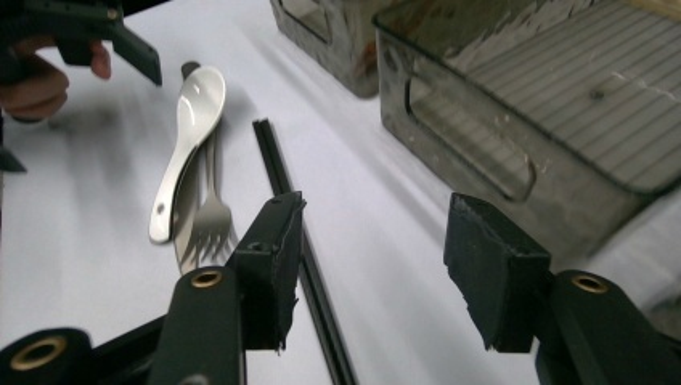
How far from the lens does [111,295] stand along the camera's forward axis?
0.201 meters

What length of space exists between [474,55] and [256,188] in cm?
18.7

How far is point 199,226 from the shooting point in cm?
21.6

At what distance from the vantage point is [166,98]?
1.011ft

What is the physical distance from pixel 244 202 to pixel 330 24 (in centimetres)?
13.6

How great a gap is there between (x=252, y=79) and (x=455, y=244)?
0.262m

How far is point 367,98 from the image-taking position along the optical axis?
26.6 centimetres

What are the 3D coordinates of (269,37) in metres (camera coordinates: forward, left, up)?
(0.341, 0.070, 0.152)

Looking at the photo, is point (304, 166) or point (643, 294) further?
point (304, 166)

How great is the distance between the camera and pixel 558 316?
62 millimetres

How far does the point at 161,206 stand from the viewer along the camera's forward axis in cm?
21.9

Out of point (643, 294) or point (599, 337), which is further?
point (643, 294)

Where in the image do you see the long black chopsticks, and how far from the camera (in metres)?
(277, 164), 0.240 metres

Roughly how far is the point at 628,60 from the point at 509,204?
18.5cm

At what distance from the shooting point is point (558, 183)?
13.2 cm

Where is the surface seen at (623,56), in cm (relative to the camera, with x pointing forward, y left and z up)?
(25.3, -20.7, 9.9)

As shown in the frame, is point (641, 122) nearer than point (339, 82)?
Yes

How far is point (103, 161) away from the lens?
0.271 metres
